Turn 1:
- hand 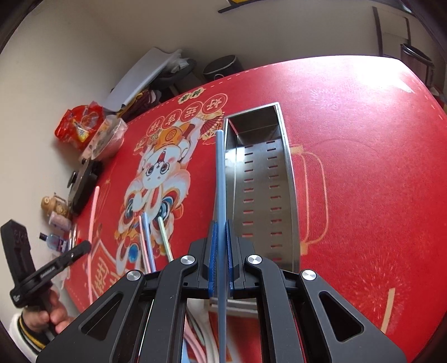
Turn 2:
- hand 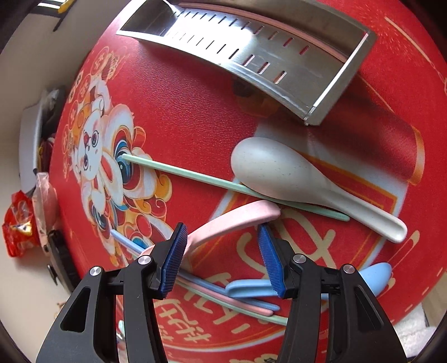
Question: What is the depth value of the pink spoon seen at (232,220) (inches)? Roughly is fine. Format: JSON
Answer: {"value_in": 5}

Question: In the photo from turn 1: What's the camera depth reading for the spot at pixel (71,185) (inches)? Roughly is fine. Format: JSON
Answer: {"value_in": 23}

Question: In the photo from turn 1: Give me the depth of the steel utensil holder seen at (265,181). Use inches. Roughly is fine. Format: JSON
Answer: {"value_in": 9}

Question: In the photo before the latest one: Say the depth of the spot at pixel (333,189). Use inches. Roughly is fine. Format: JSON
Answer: {"value_in": 7}

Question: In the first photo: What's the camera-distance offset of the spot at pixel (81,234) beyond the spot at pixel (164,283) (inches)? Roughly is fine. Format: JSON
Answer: {"value_in": 16}

